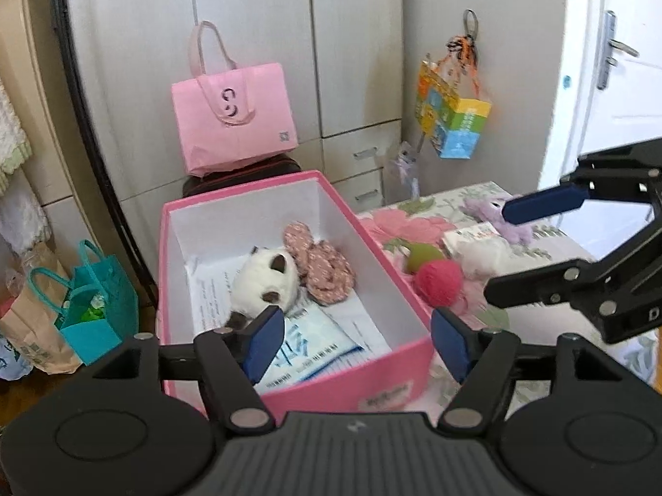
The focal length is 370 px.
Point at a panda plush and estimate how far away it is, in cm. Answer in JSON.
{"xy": [266, 280], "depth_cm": 36.6}
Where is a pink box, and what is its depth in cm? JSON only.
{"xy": [209, 232], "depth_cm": 44.5}
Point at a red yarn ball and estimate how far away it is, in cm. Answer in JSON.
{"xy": [440, 277], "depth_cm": 40.4}
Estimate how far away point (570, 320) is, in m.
0.382
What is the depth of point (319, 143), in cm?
122.5
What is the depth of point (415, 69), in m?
1.208
